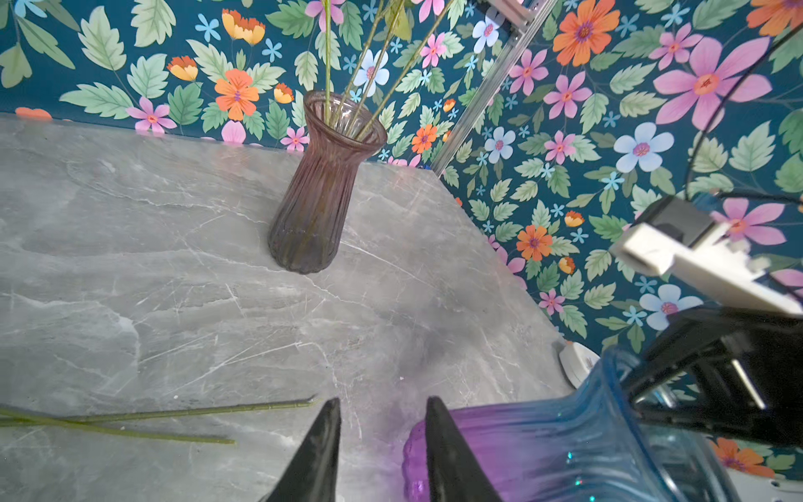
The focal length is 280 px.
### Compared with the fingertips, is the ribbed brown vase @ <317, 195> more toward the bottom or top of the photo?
top

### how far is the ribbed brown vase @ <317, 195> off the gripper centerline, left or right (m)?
left by 0.087 meters

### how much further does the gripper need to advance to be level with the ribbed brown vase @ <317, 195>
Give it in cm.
27.5 centimeters

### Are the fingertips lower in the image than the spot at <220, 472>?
no

